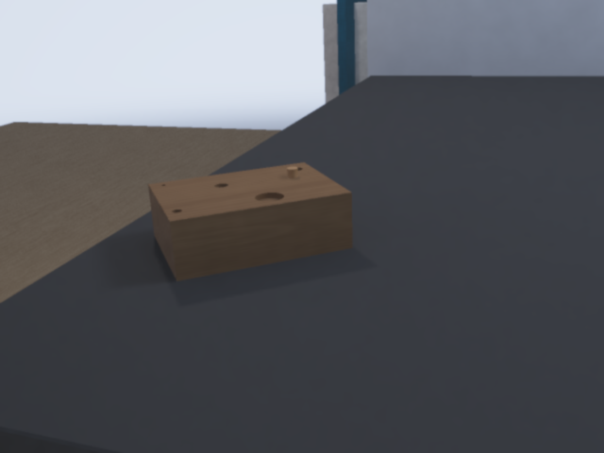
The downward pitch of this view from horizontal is 20°.
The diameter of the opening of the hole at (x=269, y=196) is 3 cm.
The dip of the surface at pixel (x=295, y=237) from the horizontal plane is 90°.
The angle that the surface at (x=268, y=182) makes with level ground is 0°.
